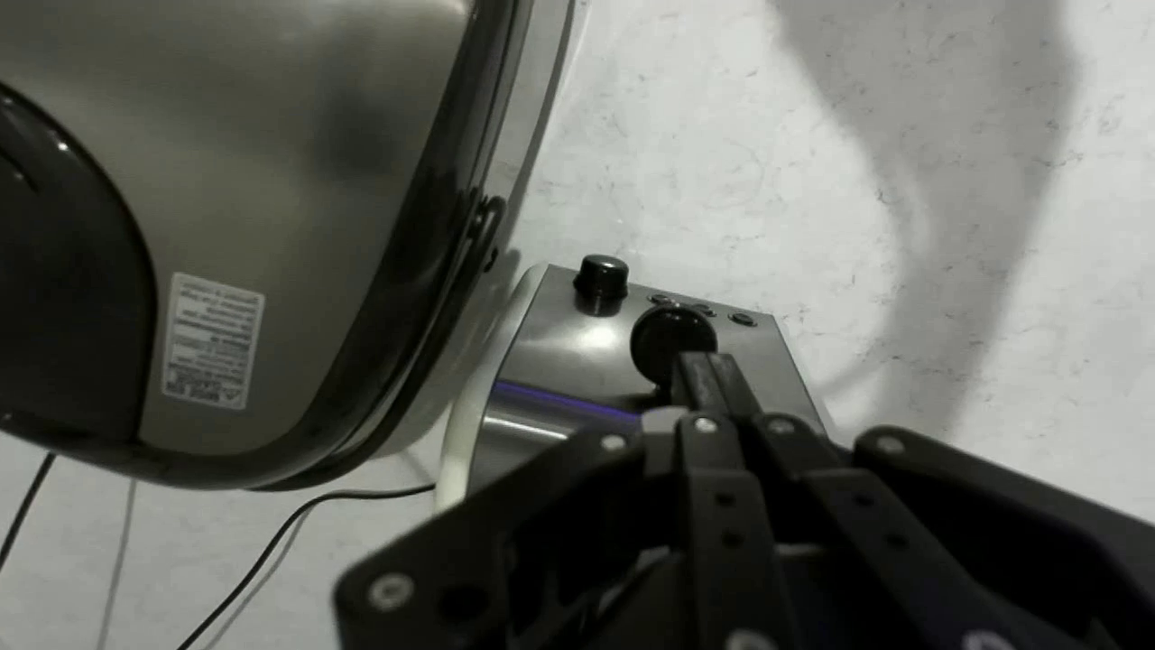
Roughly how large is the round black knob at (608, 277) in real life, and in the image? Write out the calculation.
True size ≈ 2.7 cm
Edge pixels: (575, 277), (627, 277)
Size in the image = 627 - 575 = 52 px
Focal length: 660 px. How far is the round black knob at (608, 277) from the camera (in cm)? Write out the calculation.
Depth = focal length · true size / size in the image = 660 · 2.7 / 52 = 34.3 cm
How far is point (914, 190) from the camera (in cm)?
36.3
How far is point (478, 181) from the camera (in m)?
0.237
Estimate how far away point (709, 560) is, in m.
0.084
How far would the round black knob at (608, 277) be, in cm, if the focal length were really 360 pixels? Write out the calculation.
Depth = focal length · true size / size in the image = 360 · 2.7 / 52 = 18.7 cm
